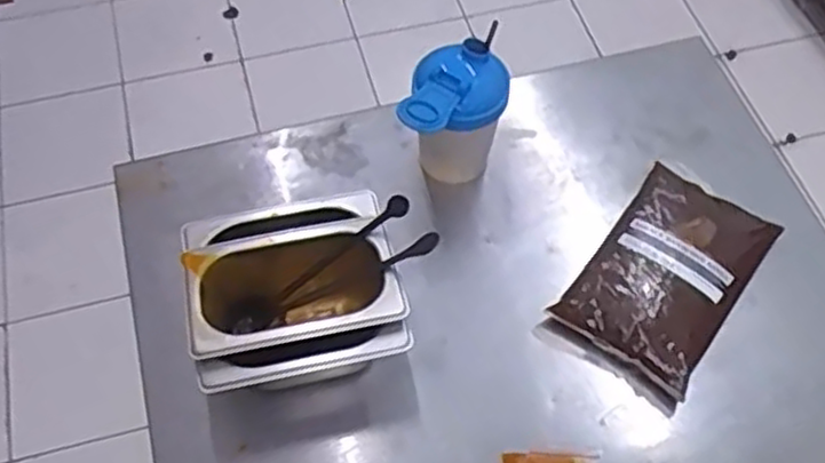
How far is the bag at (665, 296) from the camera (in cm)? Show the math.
Edge pixels: (710, 194), (614, 357)
Physical size ~ 18.7 cm
Size in the image = sqrt((710 - 614)**2 + (357 - 194)**2) = 189 px
Focal length ~ 810 px
Distance from the camera = focal length * physical size / size in the image = 810 * 18.7 / 189 = 80.1 cm
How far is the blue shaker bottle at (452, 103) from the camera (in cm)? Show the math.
Edge pixels: (496, 20), (441, 182)
Physical size ~ 17.1 cm
Size in the image = sqrt((496 - 441)**2 + (182 - 20)**2) = 171 px
Distance from the camera = focal length * physical size / size in the image = 810 * 17.1 / 171 = 81.0 cm
